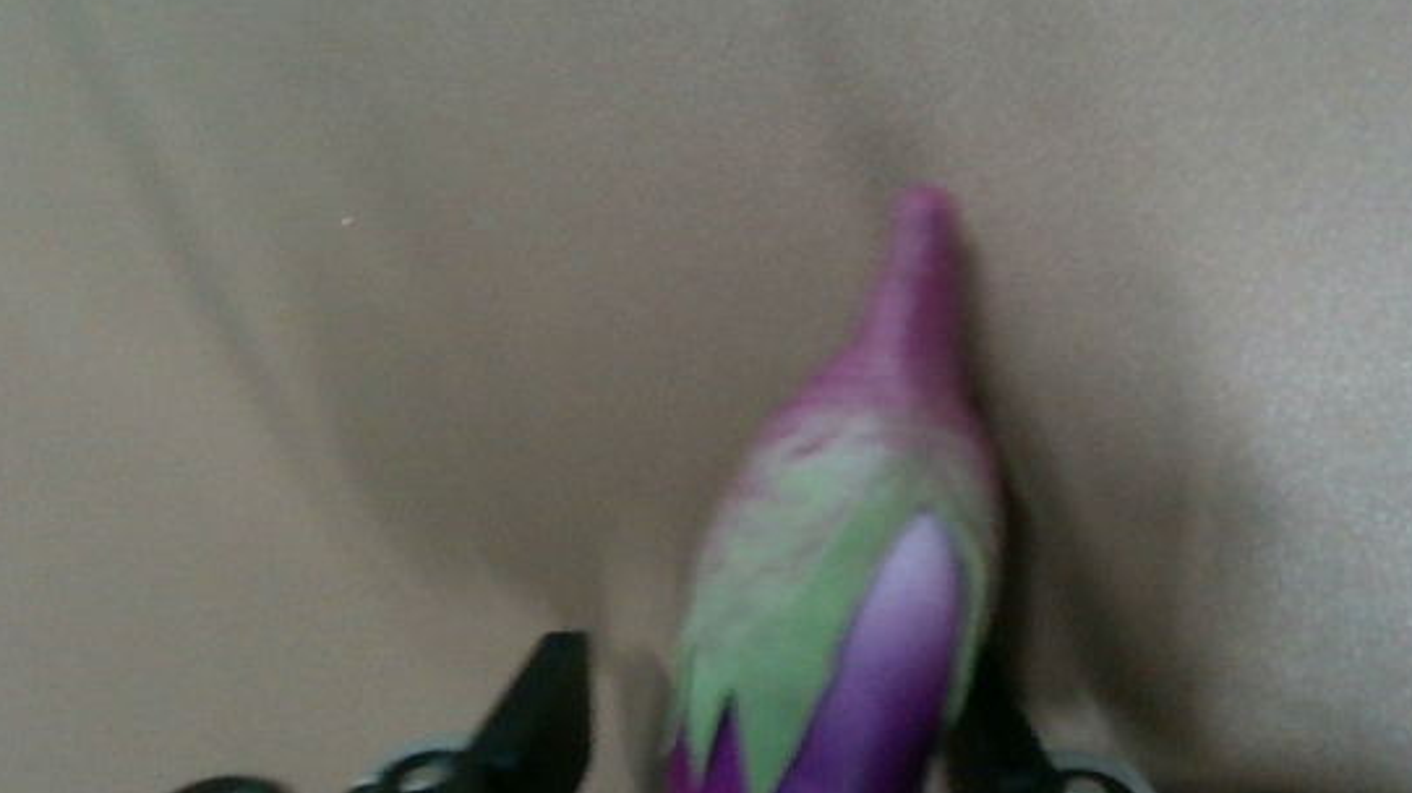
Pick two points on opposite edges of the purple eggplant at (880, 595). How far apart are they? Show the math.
Real size ~ 3.4 cm
Edge pixels: (702, 555), (987, 620)
Apparent size = sqrt((987 - 702)**2 + (620 - 555)**2) = 292 px
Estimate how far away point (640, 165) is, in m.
0.144
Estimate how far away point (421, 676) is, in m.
0.172
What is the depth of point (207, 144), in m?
0.164
